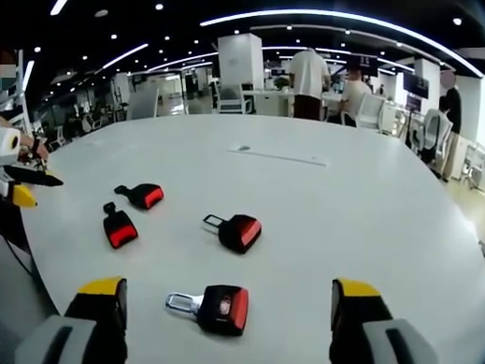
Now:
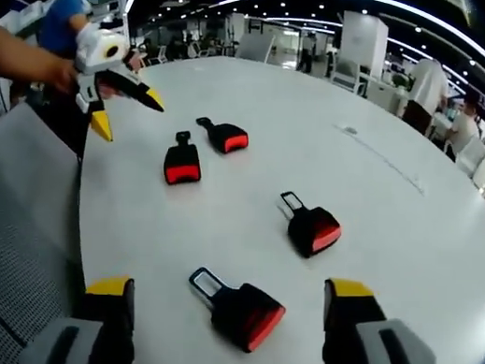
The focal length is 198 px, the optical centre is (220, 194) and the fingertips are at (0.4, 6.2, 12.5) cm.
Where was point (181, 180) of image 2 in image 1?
[123, 241]
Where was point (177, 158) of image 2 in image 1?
[113, 225]
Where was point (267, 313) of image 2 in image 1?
[234, 298]
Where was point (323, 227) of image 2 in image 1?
[244, 226]
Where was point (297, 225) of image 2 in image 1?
[225, 235]
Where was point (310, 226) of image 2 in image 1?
[233, 230]
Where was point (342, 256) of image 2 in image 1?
[270, 242]
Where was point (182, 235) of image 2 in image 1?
[143, 279]
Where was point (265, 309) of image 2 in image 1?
[231, 295]
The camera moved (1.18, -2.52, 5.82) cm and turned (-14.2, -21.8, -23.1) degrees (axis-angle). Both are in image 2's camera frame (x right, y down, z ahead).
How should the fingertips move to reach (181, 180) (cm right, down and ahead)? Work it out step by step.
Match in image 1: (123, 241)
Lens distortion: too large to triangulate
Estimated depth ≈ 27.3 cm
Right of the camera = (x - centre x) · depth / focal length = (181 - 220) · 27.3 / 198 = -5.4 cm
Down from the camera = (y - centre y) · depth / focal length = (180 - 194) · 27.3 / 198 = -1.9 cm
From the fingertips = (right, down, depth) - fingertips = (-5.4, -1.9, 27.3) - (0.4, 6.2, 12.5) = (-5.8, -8.1, 14.8) cm
Between the fingers? no
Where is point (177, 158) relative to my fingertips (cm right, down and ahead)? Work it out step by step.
Match in image 1: (113, 225)
Lens distortion: too large to triangulate
Estimated depth ≈ 26.9 cm
Right of the camera ≈ -6.1 cm
Down from the camera ≈ -5.0 cm
From the fingertips = (right, down, depth) - fingertips = (-6.1, -5.0, 26.9) - (0.4, 6.2, 12.5) = (-6.5, -11.2, 14.4) cm
Between the fingers? no
